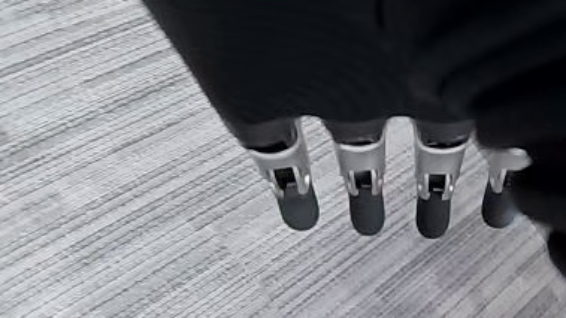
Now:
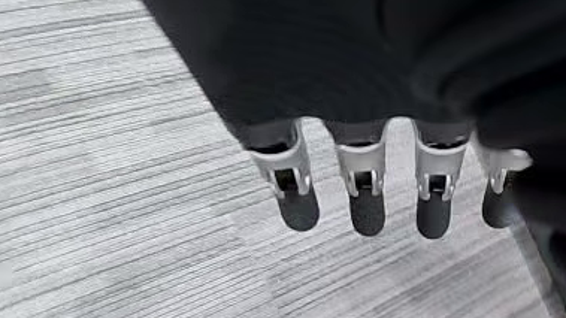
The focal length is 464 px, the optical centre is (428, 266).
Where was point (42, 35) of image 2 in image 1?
out of view
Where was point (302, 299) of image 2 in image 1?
[300, 295]
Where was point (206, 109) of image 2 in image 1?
[166, 124]
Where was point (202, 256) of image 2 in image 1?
[191, 272]
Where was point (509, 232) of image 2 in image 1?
hidden
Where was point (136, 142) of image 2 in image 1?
[102, 172]
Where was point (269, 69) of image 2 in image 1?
on the gripper
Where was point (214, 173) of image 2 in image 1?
[187, 187]
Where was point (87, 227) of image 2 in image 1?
[71, 267]
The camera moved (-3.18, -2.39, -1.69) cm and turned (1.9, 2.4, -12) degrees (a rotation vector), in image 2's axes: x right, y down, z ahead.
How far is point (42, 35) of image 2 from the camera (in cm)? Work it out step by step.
Match in image 1: out of view, so can't triangulate
Depth ≈ 51.9 cm
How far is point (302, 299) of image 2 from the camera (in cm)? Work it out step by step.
Match in image 1: (300, 295)
Lens distortion: small
Corrected for the turn = (300, 295) rotated by (-1.9, -2.4, 12) degrees = (274, 281)
Parallax in x = 274 - 302 = -28 px
Pixels from centre = 274 - 428 = -154 px
Depth = (focal length * move right - pixels from centre * move ahead) / parallax = (464 * (-3.18) - (-154) * (-1.69)) / (-28) = (-1475.52 - 260.26) / (-28) = -1735.78 / (-28) = 62.0 cm
